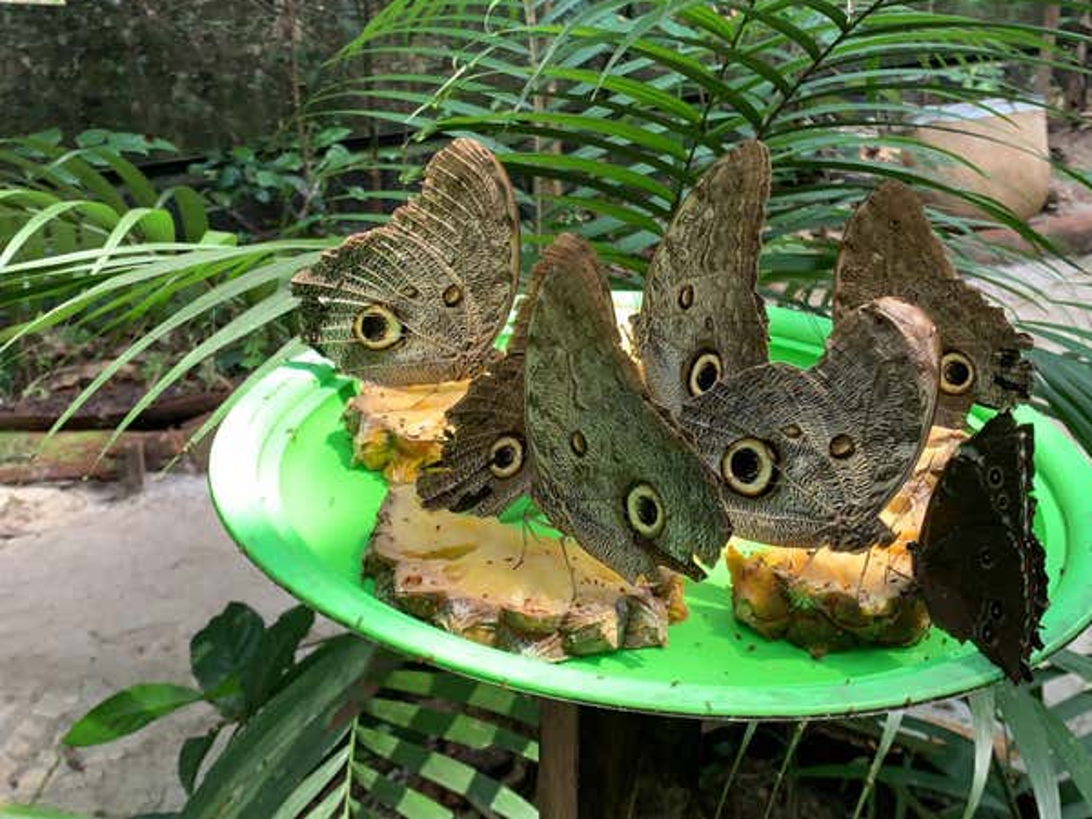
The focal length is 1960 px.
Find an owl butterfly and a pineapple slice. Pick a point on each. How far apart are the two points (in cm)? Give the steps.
Owl butterfly: at (608, 435), depth ≈ 54.2 cm
Pineapple slice: at (510, 583), depth ≈ 54.8 cm
Difference in the image plane ≈ 5.0 cm
Depth difference = 54.8 - 54.2 = 0.6 cm
Straight-line distance = √(difference in the image plane² + depth difference²) = √(5.0² + 0.6²) = 5.0 cm
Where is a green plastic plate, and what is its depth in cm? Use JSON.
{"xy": [705, 650], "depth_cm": 53.6}
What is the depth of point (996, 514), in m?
0.527
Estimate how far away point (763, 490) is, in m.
0.550
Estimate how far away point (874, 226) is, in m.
0.632
